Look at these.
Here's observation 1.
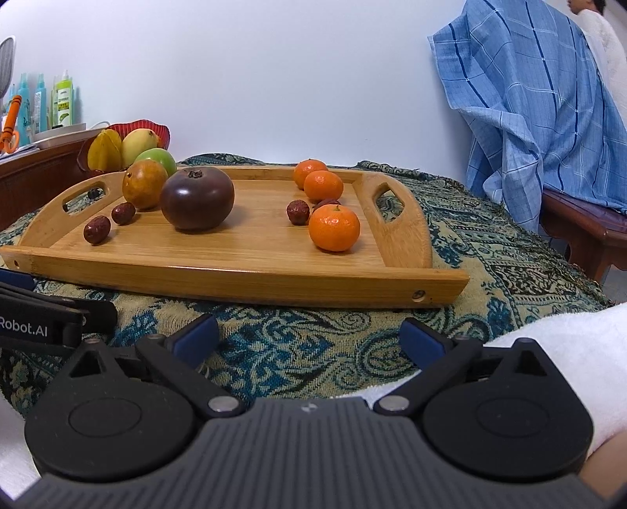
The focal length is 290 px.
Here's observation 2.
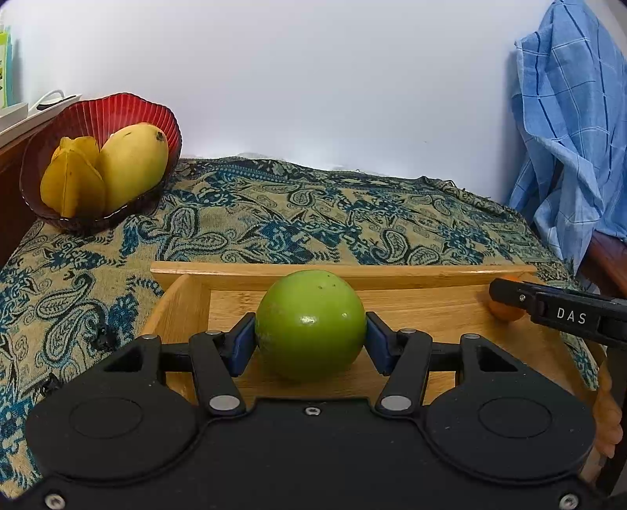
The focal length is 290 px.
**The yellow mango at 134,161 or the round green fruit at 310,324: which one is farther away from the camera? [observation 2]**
the yellow mango

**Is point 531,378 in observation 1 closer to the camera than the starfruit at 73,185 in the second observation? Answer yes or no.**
yes

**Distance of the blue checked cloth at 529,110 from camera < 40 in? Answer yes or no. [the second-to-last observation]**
yes

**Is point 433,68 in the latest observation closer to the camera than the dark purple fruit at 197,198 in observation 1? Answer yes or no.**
no

